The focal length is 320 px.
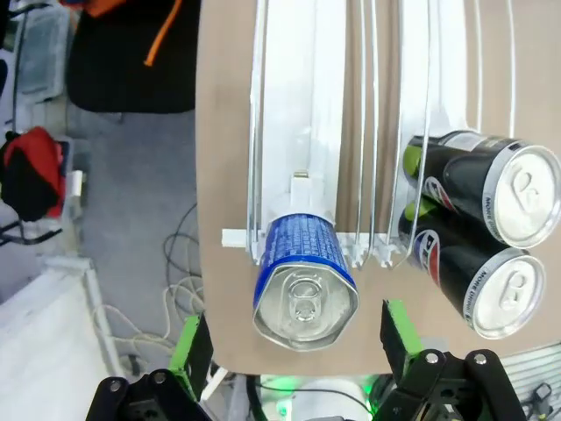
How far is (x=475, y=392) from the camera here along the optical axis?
0.267 ft

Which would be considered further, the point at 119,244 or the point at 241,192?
the point at 119,244

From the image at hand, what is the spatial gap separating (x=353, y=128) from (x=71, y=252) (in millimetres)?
1563

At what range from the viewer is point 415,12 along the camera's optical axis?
0.222 metres

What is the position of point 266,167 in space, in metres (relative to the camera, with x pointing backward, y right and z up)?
(-0.266, -0.018, 0.050)

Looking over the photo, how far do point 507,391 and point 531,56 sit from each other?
34.0cm

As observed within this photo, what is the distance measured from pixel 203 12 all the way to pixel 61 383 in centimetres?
156.6

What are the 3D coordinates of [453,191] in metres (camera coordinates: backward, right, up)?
(-0.170, 0.099, 0.021)

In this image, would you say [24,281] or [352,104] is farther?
[24,281]

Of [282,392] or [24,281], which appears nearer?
[282,392]

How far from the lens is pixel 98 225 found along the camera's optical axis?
1.280 m

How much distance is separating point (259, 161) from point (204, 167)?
5.0 cm

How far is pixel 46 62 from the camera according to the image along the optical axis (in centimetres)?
89.1

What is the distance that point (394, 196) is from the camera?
10.61 inches

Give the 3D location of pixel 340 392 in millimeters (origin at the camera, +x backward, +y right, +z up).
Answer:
(-484, 91, -281)

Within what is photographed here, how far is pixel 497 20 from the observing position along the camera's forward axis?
22.0 centimetres

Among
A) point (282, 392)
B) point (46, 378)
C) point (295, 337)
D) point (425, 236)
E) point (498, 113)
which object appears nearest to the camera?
point (295, 337)

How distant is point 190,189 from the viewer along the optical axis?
1226mm

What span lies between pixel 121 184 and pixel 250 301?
116.1 cm

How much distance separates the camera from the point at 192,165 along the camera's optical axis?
47.19 inches

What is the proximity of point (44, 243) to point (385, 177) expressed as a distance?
5.625 ft

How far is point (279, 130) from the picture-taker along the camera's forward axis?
0.844ft

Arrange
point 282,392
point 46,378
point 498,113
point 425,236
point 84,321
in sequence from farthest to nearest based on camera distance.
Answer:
point 84,321 → point 46,378 → point 282,392 → point 498,113 → point 425,236
